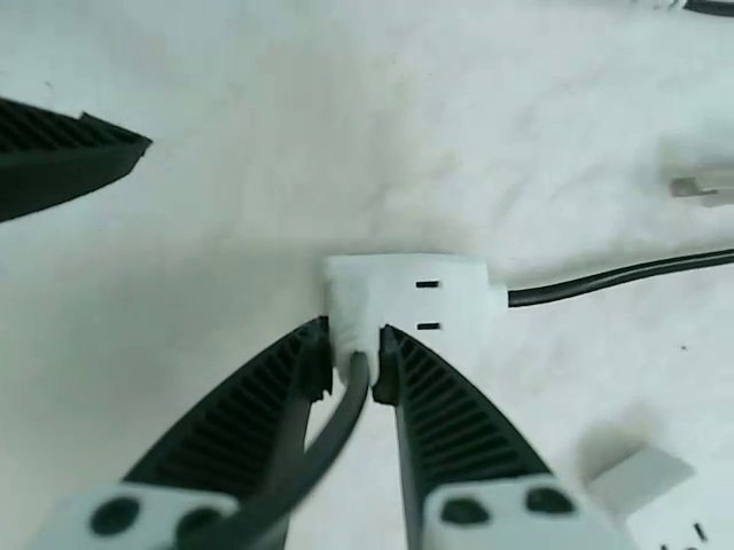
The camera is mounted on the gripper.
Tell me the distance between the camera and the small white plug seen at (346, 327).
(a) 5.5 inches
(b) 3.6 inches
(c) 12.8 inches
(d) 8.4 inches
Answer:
(a) 5.5 inches
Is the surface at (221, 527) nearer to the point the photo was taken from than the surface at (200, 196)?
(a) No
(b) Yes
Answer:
(b) Yes
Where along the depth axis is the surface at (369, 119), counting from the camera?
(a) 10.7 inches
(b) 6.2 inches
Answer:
(b) 6.2 inches
